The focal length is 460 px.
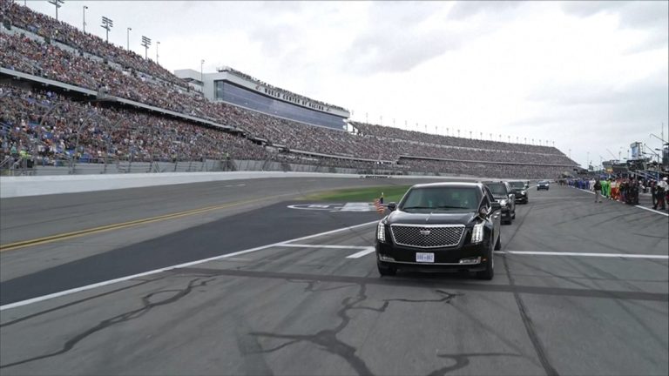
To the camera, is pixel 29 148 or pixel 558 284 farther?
pixel 29 148

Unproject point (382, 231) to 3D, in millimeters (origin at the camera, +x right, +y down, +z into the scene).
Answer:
(754, 672, 7160)

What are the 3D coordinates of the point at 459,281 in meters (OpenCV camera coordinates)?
(1.92, 1.44, 7.05)

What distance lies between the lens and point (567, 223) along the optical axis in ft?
51.6

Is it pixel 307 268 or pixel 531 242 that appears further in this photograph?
pixel 531 242

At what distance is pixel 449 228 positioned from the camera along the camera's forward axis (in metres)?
6.73

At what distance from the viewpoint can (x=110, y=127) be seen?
33750 mm

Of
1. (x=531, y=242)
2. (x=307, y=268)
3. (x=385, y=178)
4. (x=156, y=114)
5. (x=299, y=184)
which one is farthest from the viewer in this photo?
(x=385, y=178)

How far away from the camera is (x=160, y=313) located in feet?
18.2

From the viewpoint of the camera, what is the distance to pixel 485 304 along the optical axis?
5770 millimetres

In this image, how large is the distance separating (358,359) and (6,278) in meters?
6.73

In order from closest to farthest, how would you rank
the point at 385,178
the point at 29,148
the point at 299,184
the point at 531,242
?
the point at 531,242
the point at 29,148
the point at 299,184
the point at 385,178

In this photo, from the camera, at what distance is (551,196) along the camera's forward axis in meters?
37.0

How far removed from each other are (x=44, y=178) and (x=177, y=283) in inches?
799

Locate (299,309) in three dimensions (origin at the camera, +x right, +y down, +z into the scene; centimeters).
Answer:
(-43, 149, 562)

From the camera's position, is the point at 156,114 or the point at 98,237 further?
the point at 156,114

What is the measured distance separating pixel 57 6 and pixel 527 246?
2124 inches

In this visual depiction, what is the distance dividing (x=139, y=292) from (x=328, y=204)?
1726 cm

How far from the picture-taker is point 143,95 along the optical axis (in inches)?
1769

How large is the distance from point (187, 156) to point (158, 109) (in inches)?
421

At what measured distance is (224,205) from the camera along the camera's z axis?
20438mm

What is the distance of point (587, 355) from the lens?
13.5ft

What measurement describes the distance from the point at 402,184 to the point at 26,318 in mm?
47186
